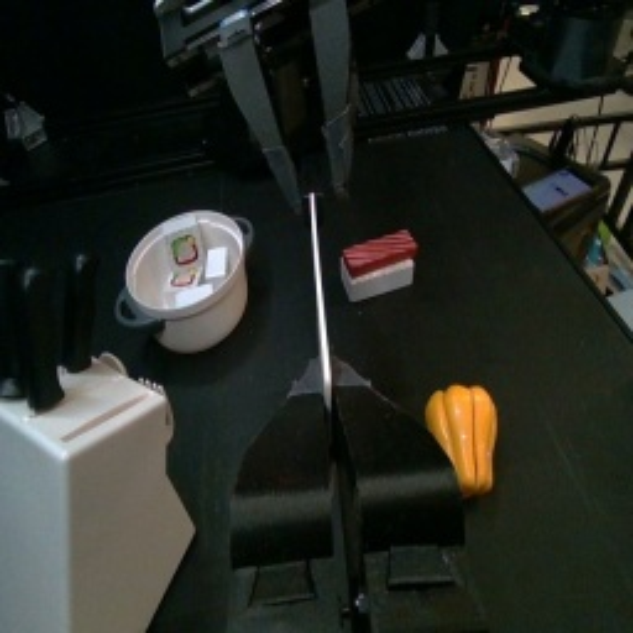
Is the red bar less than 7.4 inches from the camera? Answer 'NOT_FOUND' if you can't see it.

No.

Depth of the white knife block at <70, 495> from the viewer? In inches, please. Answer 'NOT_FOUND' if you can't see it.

7.7

